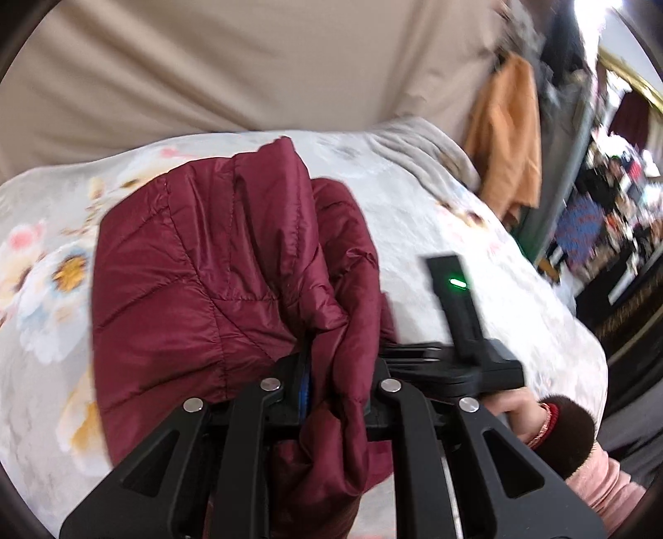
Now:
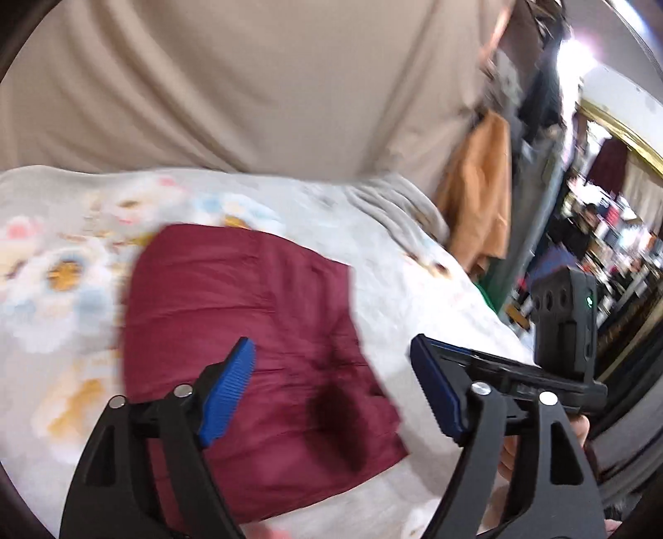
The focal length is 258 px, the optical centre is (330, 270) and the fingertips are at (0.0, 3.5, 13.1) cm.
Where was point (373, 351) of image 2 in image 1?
[412, 313]
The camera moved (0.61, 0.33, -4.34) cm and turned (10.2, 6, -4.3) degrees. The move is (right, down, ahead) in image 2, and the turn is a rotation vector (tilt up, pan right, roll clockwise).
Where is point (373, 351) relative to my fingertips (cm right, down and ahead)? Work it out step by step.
Same point in image 1: (412, 313)
Lens distortion: too large to triangulate
Depth ≈ 35.1 cm
Right of the camera ≈ 6.2 cm
Down from the camera ≈ 11.4 cm
Offset = (right, down, depth) − fingertips = (6.2, 11.4, 35.1) − (0.0, 3.5, 13.1) = (6.2, 7.9, 22.0) cm
Would closing now pinch that exact spot? no
